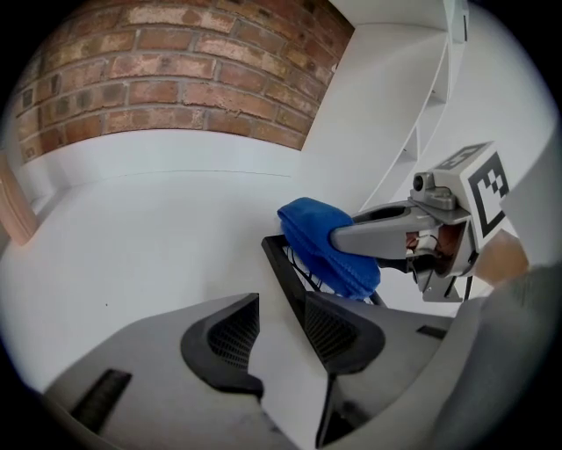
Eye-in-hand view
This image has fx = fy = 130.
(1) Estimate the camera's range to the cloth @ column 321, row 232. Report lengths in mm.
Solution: 134 millimeters
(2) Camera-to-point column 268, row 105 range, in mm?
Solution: 282 millimeters
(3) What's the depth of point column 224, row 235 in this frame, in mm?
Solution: 148 millimeters
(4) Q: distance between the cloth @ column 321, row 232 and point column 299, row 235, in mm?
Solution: 25 millimeters
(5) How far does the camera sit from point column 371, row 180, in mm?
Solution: 216 millimeters
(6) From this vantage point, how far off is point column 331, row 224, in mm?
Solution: 135 millimeters
